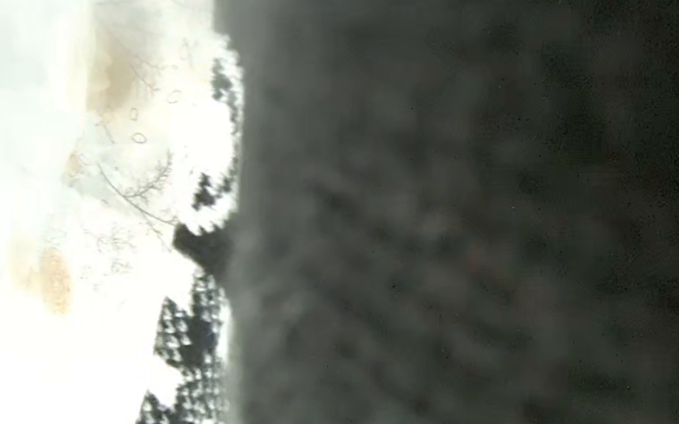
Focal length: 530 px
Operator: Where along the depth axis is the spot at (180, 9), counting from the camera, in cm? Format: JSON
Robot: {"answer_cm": 26.4}
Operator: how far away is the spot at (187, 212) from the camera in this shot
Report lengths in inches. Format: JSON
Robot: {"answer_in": 10.3}
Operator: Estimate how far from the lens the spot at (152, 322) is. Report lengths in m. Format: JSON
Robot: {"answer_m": 0.280}
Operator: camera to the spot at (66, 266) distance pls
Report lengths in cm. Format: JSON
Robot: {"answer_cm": 33.3}
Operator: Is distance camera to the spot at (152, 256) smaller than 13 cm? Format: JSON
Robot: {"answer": false}
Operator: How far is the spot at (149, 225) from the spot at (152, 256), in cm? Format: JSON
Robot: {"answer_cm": 1.4}
